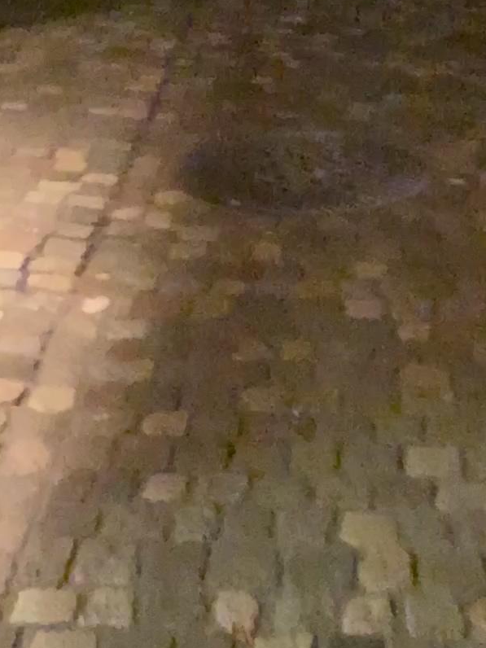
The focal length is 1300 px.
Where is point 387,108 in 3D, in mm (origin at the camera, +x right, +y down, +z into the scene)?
(457, -679, 4086)

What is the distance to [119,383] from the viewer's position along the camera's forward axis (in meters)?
2.51

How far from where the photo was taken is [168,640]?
6.04 feet

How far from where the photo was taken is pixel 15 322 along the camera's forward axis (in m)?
2.73

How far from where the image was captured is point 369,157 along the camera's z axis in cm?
367

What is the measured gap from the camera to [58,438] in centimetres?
233

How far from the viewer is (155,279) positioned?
2.93 meters

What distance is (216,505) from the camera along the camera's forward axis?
7.02ft

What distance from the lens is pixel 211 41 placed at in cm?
477

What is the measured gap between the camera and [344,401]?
7.97 feet
